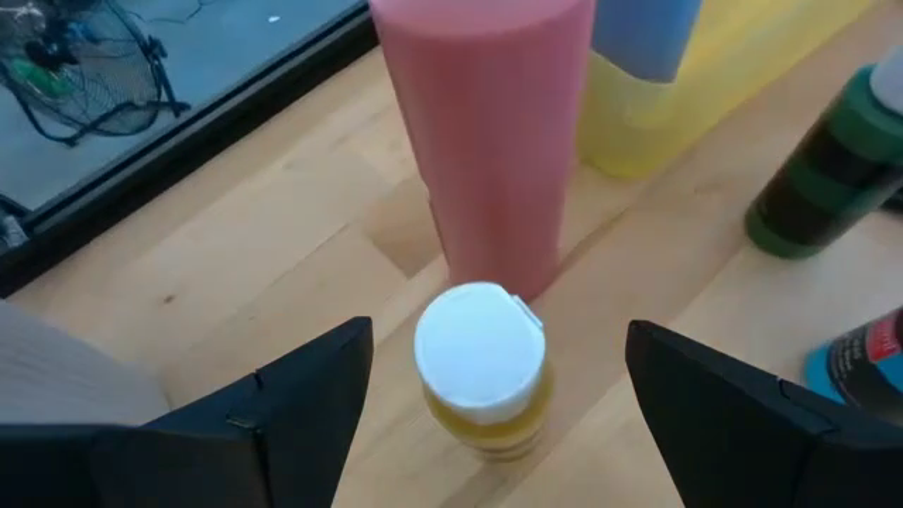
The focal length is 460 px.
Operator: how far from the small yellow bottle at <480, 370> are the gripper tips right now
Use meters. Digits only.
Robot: 0.020
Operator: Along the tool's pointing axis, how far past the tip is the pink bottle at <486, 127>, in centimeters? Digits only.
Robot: 1.3
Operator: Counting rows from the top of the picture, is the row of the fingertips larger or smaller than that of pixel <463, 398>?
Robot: smaller
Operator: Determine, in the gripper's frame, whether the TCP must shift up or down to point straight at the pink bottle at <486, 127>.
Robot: up
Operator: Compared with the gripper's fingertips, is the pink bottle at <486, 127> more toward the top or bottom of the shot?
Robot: top
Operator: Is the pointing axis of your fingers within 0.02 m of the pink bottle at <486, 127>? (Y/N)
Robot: N
